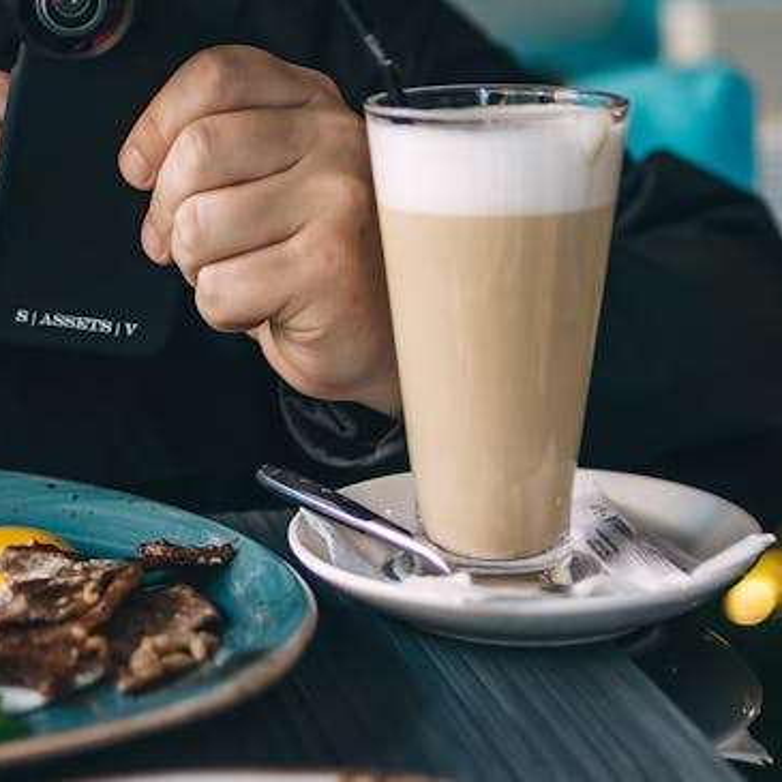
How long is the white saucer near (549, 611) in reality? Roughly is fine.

about 0.13 m

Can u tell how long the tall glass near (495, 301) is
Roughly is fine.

about 0.15 m

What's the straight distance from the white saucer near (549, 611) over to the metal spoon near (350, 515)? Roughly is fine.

about 0.11 m

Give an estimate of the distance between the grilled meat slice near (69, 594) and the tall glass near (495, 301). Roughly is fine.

about 0.16 m

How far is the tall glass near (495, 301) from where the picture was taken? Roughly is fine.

about 0.69 m

